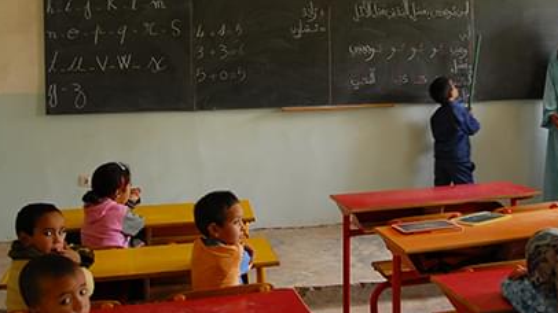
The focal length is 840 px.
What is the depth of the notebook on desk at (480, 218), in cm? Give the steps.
Edges: (456, 222), (504, 213)
True size ≈ 20.5 cm
Apparent size = √((504 - 456)² + (222 - 213)²) = 49 px
Distance from the camera = focal length · true size / apparent size = 840 · 20.5 / 49 = 351.4 cm
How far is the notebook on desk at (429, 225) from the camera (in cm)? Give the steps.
Edges: (393, 229), (456, 223)
True size ≈ 24.9 cm
Apparent size = √((456 - 393)² + (229 - 223)²) = 63 px
Distance from the camera = focal length · true size / apparent size = 840 · 24.9 / 63 = 332.0 cm
